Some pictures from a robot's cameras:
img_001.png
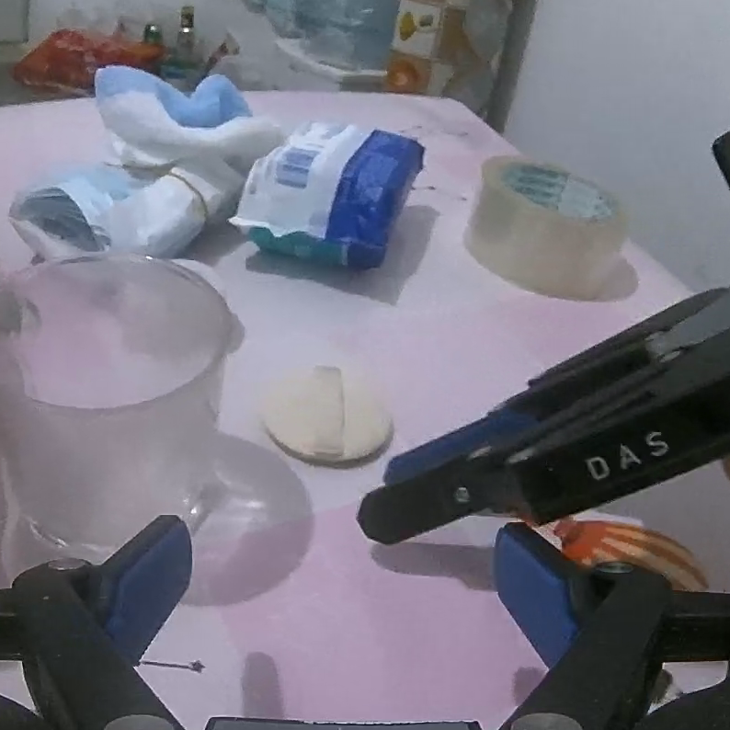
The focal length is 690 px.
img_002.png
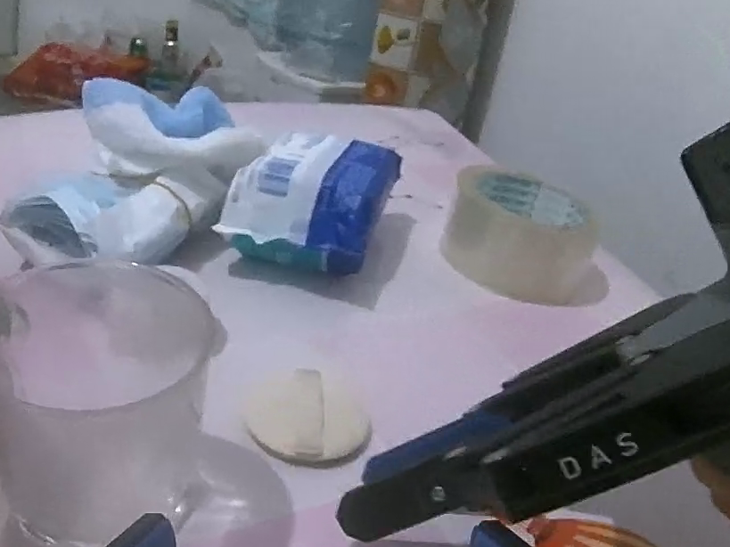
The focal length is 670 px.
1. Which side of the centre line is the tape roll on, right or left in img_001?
Right.
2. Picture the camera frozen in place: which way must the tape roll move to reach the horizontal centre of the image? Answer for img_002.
Left.
